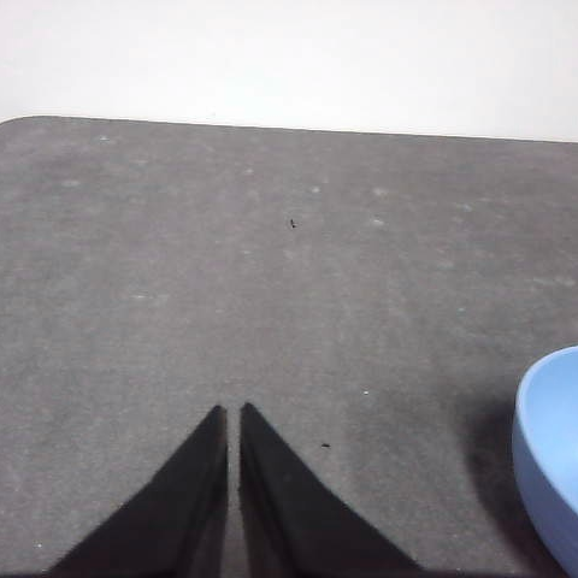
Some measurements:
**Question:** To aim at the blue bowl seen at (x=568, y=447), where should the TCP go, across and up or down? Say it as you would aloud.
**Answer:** one hundred fifty-eight millimetres right, then ninety millimetres down

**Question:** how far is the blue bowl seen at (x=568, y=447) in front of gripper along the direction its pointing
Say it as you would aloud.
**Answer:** one hundred thirteen millimetres

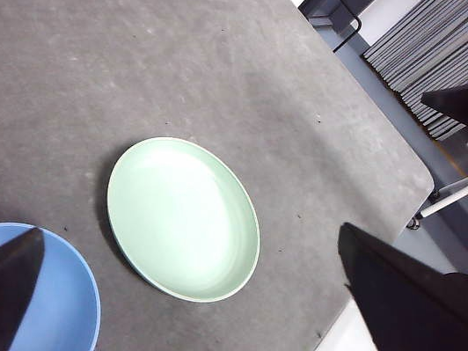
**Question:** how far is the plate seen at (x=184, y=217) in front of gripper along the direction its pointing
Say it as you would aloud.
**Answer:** three hundred three millimetres

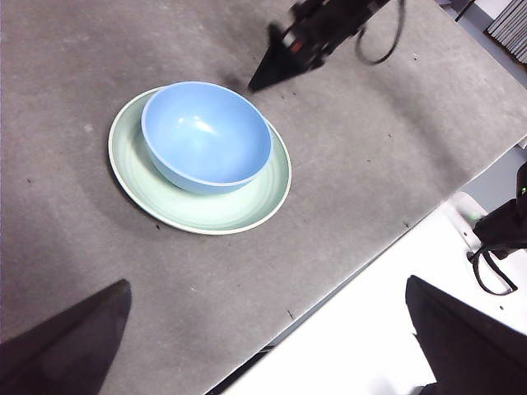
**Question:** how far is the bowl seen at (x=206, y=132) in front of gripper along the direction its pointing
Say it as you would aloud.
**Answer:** three hundred thirty-eight millimetres

